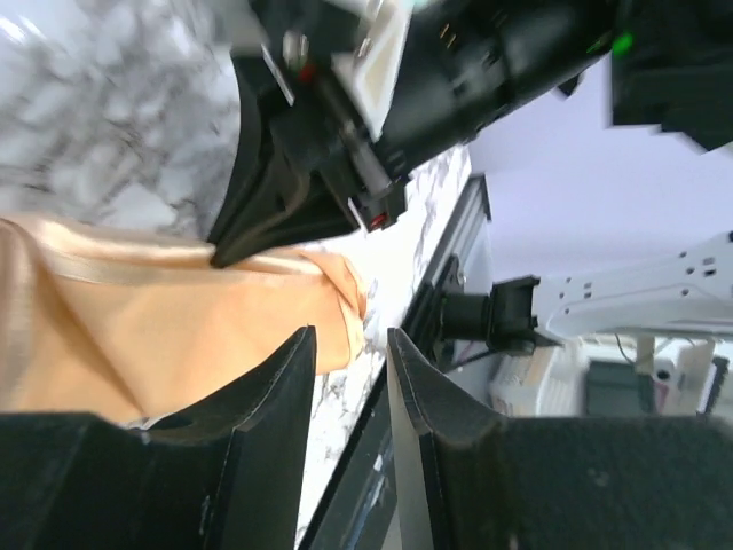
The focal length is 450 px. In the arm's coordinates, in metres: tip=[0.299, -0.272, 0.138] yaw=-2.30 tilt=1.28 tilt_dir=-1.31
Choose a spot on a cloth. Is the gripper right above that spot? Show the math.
Cloth: at (123, 329)
Spot straight below the gripper: (127, 328)
Error right in the picture ≈ -0.004 m
Error up in the picture ≈ -0.001 m
Picture right, in the arm's axes = (cos(yaw), sin(yaw)) = (cos(-2.30), sin(-2.30)) = (-0.666, -0.746)
Picture up, in the arm's axes = (-sin(yaw), cos(yaw)) = (0.746, -0.666)
Move = error right × picture right + error up × picture up = -0.004 × (-0.666, -0.746) + (-0.001) × (0.746, -0.666) = (0.002, 0.004) m
Goal = tip + move = (0.299, -0.272) + (0.002, 0.004) = (0.301, -0.268) m
Distance to move = √(0.002² + 0.004²) = 0.004 m
Lined up (within 0.02 m)? 0.004 < 0.02, so yes
